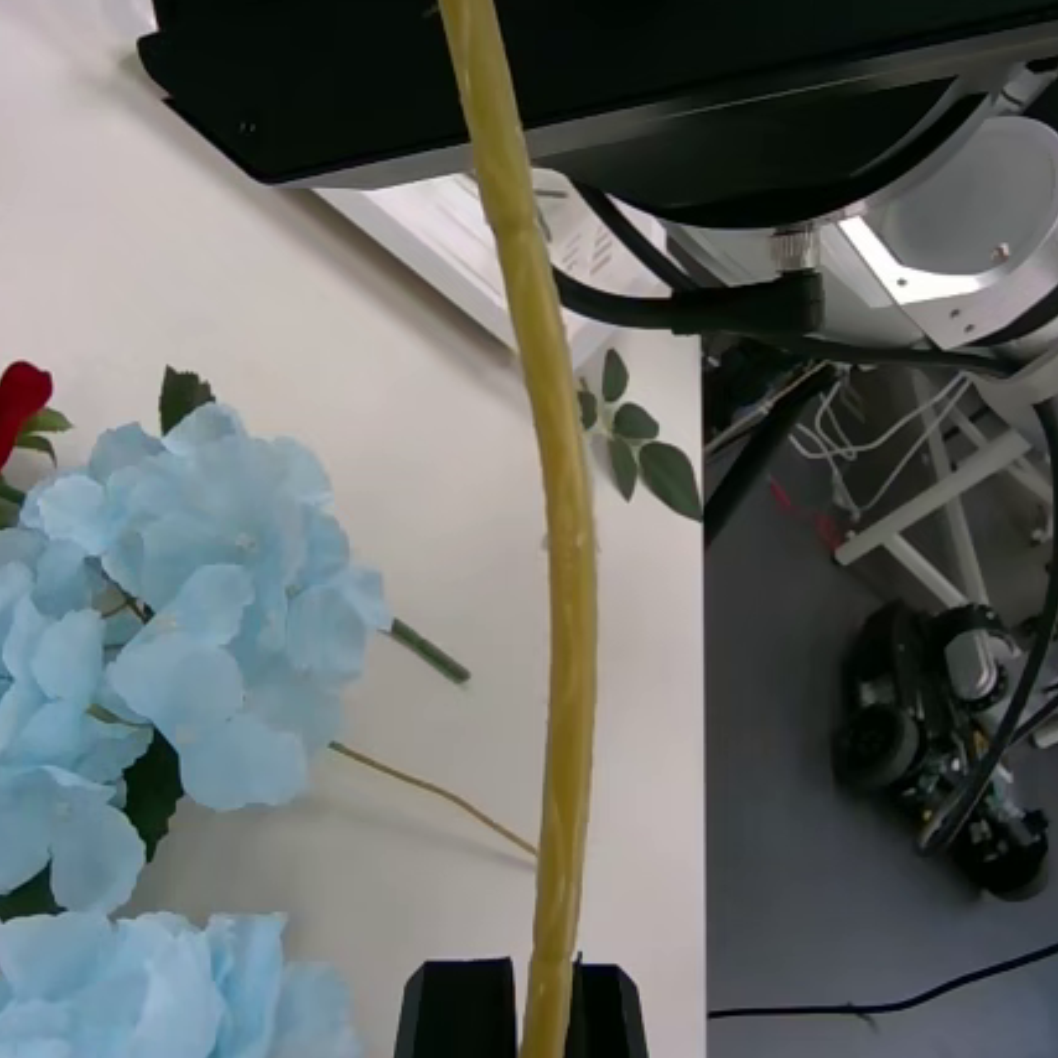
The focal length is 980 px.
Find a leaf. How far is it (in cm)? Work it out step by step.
Location: (670, 474)
Edge pixels: (657, 443), (681, 513)
Span in pixels = √((681 - 657)² + (513 - 443)²) = 74 px
Physical span ≈ 5.8 cm
Distance = focal length · physical span / span in pixels = 980 · 5.8 / 74 = 76.8 cm
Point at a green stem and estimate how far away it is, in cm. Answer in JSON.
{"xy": [444, 662], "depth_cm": 46.6}
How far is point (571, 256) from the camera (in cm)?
77.6
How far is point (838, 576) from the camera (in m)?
2.778
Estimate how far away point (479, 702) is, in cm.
47.1
